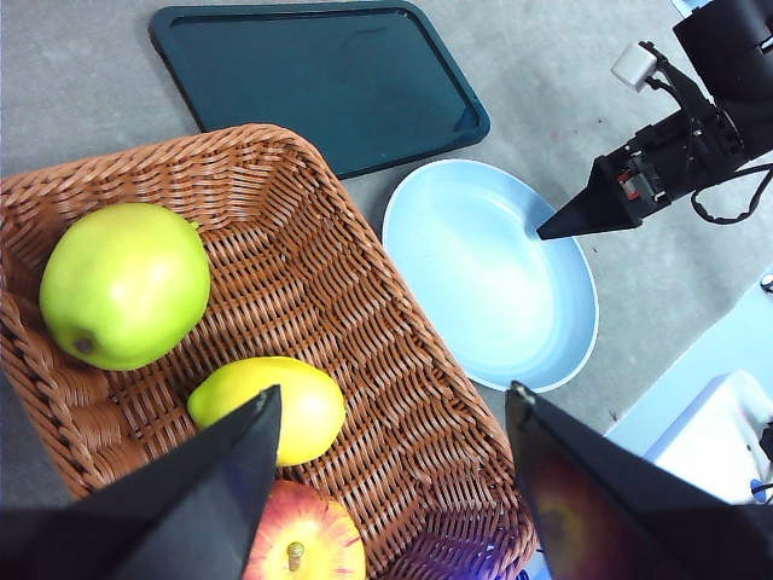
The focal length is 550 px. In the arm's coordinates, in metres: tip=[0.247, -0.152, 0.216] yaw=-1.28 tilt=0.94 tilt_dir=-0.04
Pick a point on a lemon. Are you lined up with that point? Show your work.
Lemon: pixel (309, 411)
Where the gripper would land if lowered vertically: (238, 514)
Offset right in the picture ≈ 0.017 m
Offset up in the picture ≈ 0.041 m
Picture right, in the arm's axes = (cos(yaw), sin(yaw)) = (cos(-1.28), sin(-1.28)) = (0.287, -0.958)
Picture up, in the arm's axes = (-sin(yaw), cos(yaw)) = (0.958, 0.287)
Move = offset right × picture right + offset up × picture up = 0.017 × (0.287, -0.958) + 0.041 × (0.958, 0.287) = (0.044, -0.005) m
Goal = tip + move = (0.247, -0.152) + (0.044, -0.005) = (0.291, -0.157) m
Length of the move = √(0.044² + (-0.005)²) = 0.044 m
Lined up (within 0.02 m)? 0.044 ≥ 0.02, so no
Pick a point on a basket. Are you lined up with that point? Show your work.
Basket: pixel (364, 400)
Where the gripper would land if lowered vertically: (238, 514)
Offset right in the picture ≈ 0.067 m
Offset up in the picture ≈ 0.069 m
Picture right, in the arm's axes = (cos(yaw), sin(yaw)) = (cos(-1.28), sin(-1.28)) = (0.287, -0.958)
Picture up, in the arm's axes = (-sin(yaw), cos(yaw)) = (0.958, 0.287)
Move = offset right × picture right + offset up × picture up = 0.067 × (0.287, -0.958) + 0.069 × (0.958, 0.287) = (0.085, -0.044) m
Goal = tip + move = (0.247, -0.152) + (0.085, -0.044) = (0.332, -0.196) m
Length of the move = √(0.085² + (-0.044)²) = 0.096 m
Lined up (within 0.02 m)? 0.096 ≥ 0.02, so no
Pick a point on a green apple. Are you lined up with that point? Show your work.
Green apple: pixel (125, 286)
Where the gripper would land if lowered vertically: (238, 514)
Offset right in the picture ≈ -0.076 m
Offset up in the picture ≈ 0.080 m
Picture right, in the arm's axes = (cos(yaw), sin(yaw)) = (cos(-1.28), sin(-1.28)) = (0.287, -0.958)
Picture up, in the arm's axes = (-sin(yaw), cos(yaw)) = (0.958, 0.287)
Move = offset right × picture right + offset up × picture up = -0.076 × (0.287, -0.958) + 0.080 × (0.958, 0.287) = (0.055, 0.096) m
Goal = tip + move = (0.247, -0.152) + (0.055, 0.096) = (0.302, -0.056) m
Length of the move = √(0.055² + 0.096²) = 0.111 m
Lined up (within 0.02 m)? 0.111 ≥ 0.02, so no
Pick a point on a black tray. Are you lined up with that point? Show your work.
Black tray: pixel (320, 73)
Where the gripper would land if lowered vertically: (238, 514)
Offset right in the picture ≈ 0.018 m
Offset up in the picture ≈ 0.346 m
Picture right, in the arm's axes = (cos(yaw), sin(yaw)) = (cos(-1.28), sin(-1.28)) = (0.287, -0.958)
Picture up, in the arm's axes = (-sin(yaw), cos(yaw)) = (0.958, 0.287)
Move = offset right × picture right + offset up × picture up = 0.018 × (0.287, -0.958) + 0.346 × (0.958, 0.287) = (0.337, 0.082) m
Goal = tip + move = (0.247, -0.152) + (0.337, 0.082) = (0.584, -0.070) m
Length of the move = √(0.337² + 0.082²) = 0.347 m
Lined up (within 0.02 m)? 0.347 ≥ 0.02, so no
